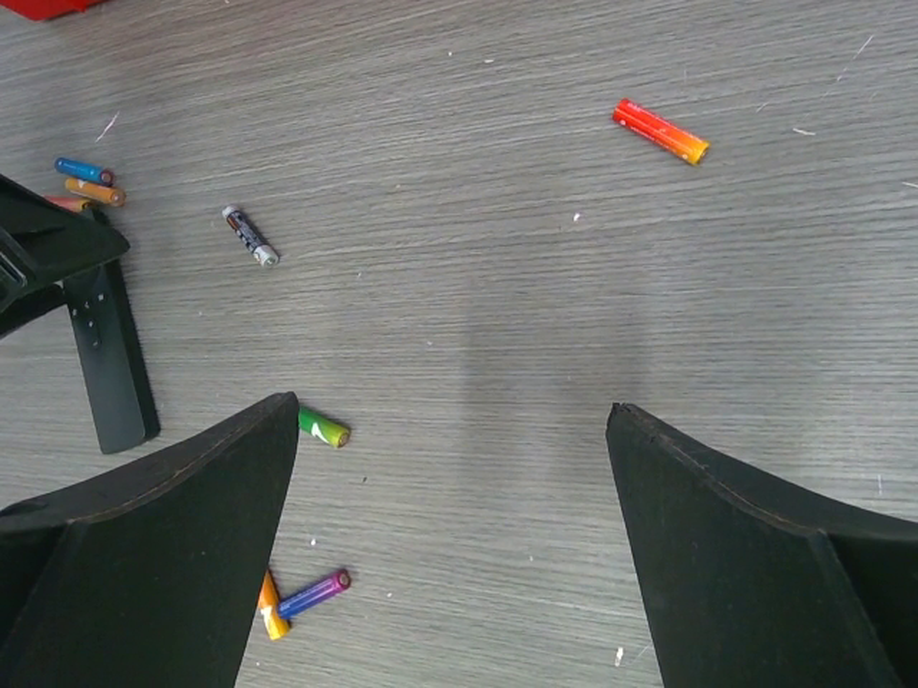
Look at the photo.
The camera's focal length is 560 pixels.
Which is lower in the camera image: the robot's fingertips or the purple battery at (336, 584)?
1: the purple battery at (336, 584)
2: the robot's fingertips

1: the purple battery at (336, 584)

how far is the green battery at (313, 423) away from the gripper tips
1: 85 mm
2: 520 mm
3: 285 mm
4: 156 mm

4: 156 mm

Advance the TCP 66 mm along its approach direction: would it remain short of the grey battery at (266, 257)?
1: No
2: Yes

2: Yes

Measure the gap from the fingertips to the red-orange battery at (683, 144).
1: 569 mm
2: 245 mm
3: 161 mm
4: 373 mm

3: 161 mm

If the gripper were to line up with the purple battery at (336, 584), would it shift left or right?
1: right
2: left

2: left

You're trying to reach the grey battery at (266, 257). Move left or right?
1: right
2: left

2: left

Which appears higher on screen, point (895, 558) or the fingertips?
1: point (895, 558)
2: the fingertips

2: the fingertips

